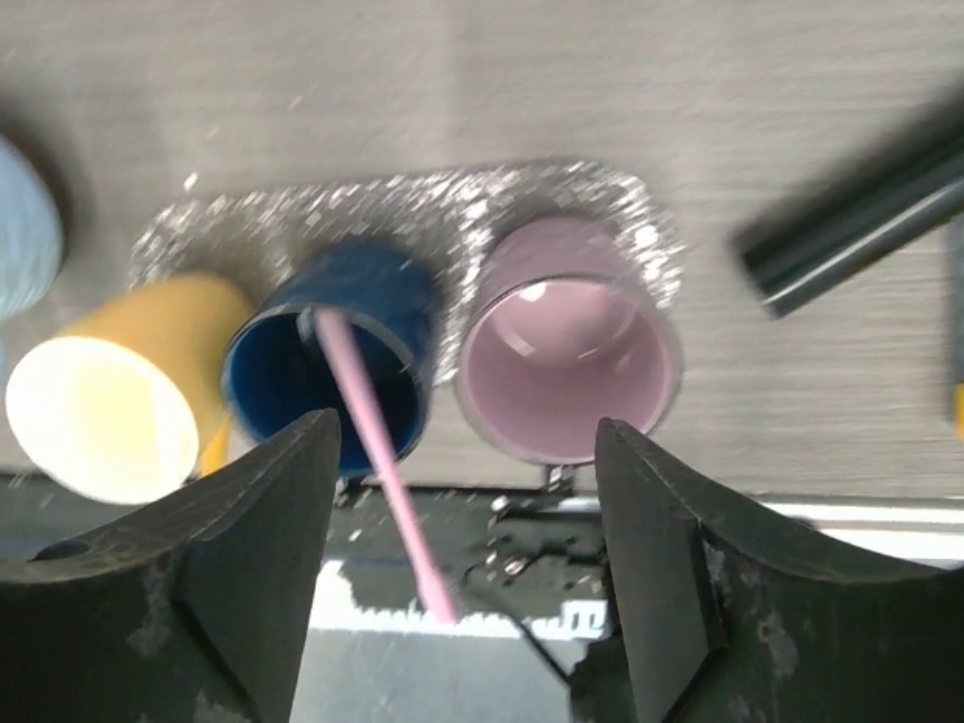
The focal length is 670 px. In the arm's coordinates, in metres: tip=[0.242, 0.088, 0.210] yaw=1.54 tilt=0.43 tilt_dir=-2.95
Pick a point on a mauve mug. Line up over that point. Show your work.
Mauve mug: pixel (570, 363)
Where the gripper would land: (510, 205)
Gap right in the picture ≈ 0.034 m
Gap up in the picture ≈ -0.083 m
Picture right, in the arm's axes = (cos(yaw), sin(yaw)) = (cos(1.54), sin(1.54)) = (0.031, 1.000)
Picture up, in the arm's axes = (-sin(yaw), cos(yaw)) = (-1.000, 0.031)
Move = gap right * picture right + gap up * picture up = 0.034 * (0.031, 1.000) + (-0.083) * (-1.000, 0.031) = (0.084, 0.031) m
New position = tip + move = (0.242, 0.088) + (0.084, 0.031) = (0.326, 0.119) m
Length of the move = sqrt(0.084^2 + 0.031^2) = 0.090 m
Lined up to begin with (within 0.02 m)? 0.090 >= 0.02, so no
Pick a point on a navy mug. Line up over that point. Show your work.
Navy mug: pixel (359, 280)
Where the gripper would land: (510, 205)
Gap right in the picture ≈ -0.061 m
Gap up in the picture ≈ -0.020 m
Picture right, in the arm's axes = (cos(yaw), sin(yaw)) = (cos(1.54), sin(1.54)) = (0.031, 1.000)
Picture up, in the arm's axes = (-sin(yaw), cos(yaw)) = (-1.000, 0.031)
Move = gap right * picture right + gap up * picture up = -0.061 * (0.031, 1.000) + (-0.020) * (-1.000, 0.031) = (0.018, -0.062) m
New position = tip + move = (0.242, 0.088) + (0.018, -0.062) = (0.260, 0.026) m
Length of the move = sqrt(0.018^2 + (-0.062)^2) = 0.065 m
Lined up to begin with (within 0.02 m)? 0.065 >= 0.02, so no
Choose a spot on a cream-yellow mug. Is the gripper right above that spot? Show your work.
Cream-yellow mug: pixel (118, 414)
Where the gripper would land: (510, 205)
Gap right in the picture ≈ -0.176 m
Gap up in the picture ≈ -0.082 m
Picture right, in the arm's axes = (cos(yaw), sin(yaw)) = (cos(1.54), sin(1.54)) = (0.031, 1.000)
Picture up, in the arm's axes = (-sin(yaw), cos(yaw)) = (-1.000, 0.031)
Move = gap right * picture right + gap up * picture up = -0.176 * (0.031, 1.000) + (-0.082) * (-1.000, 0.031) = (0.077, -0.179) m
New position = tip + move = (0.242, 0.088) + (0.077, -0.179) = (0.319, -0.091) m
Length of the move = sqrt(0.077^2 + (-0.179)^2) = 0.195 m
Lined up (within 0.02 m)? 0.195 >= 0.02, so no
